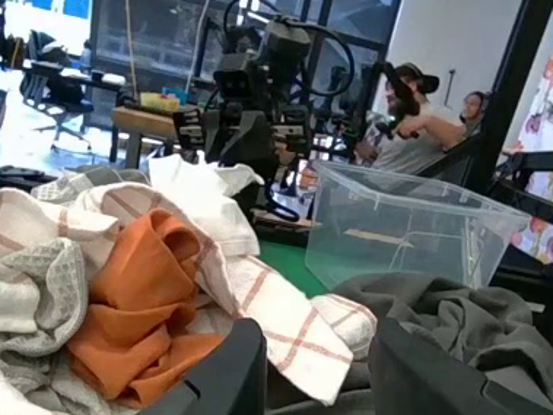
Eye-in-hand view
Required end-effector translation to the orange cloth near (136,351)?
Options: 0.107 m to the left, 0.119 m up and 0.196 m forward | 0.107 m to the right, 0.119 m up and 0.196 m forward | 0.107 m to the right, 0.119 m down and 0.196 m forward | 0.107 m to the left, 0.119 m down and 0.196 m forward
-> 0.107 m to the left, 0.119 m down and 0.196 m forward
